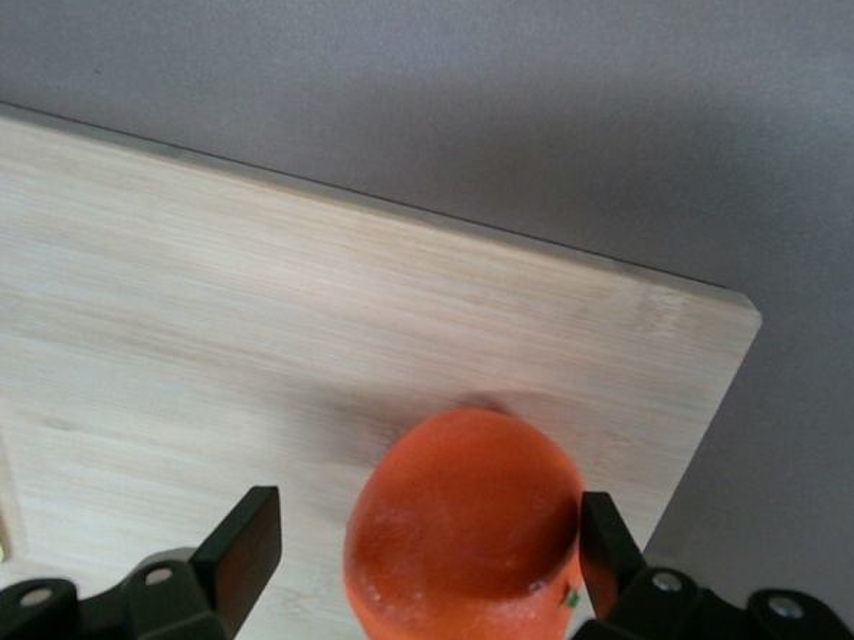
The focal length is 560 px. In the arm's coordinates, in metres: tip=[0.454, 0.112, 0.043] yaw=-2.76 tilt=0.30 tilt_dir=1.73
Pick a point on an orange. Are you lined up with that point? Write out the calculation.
Orange: pixel (465, 532)
Where the gripper would land: (430, 525)
Offset right in the picture ≈ 0.013 m
Offset up in the picture ≈ 0.019 m
Picture right, in the arm's axes = (cos(yaw), sin(yaw)) = (cos(-2.76), sin(-2.76)) = (-0.928, -0.372)
Picture up, in the arm's axes = (-sin(yaw), cos(yaw)) = (0.372, -0.928)
Move = offset right × picture right + offset up × picture up = 0.013 × (-0.928, -0.372) + 0.019 × (0.372, -0.928) = (-0.005, -0.022) m
Target = tip + move = (0.454, 0.112) + (-0.005, -0.022) = (0.449, 0.090) m
Length of the move = √((-0.005)² + (-0.022)²) = 0.023 m
Lined up (within 0.02 m)? 0.023 ≥ 0.02, so no
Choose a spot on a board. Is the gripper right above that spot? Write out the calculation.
Board: pixel (288, 323)
Where the gripper would land: (430, 525)
Offset right in the picture ≈ -0.048 m
Offset up in the picture ≈ 0.050 m
Picture right, in the arm's axes = (cos(yaw), sin(yaw)) = (cos(-2.76), sin(-2.76)) = (-0.928, -0.372)
Picture up, in the arm's axes = (-sin(yaw), cos(yaw)) = (0.372, -0.928)
Move = offset right × picture right + offset up × picture up = -0.048 × (-0.928, -0.372) + 0.050 × (0.372, -0.928) = (0.063, -0.029) m
Target = tip + move = (0.454, 0.112) + (0.063, -0.029) = (0.517, 0.083) m
Length of the move = √(0.063² + (-0.029)²) = 0.069 m
Lined up (within 0.02 m)? 0.069 ≥ 0.02, so no
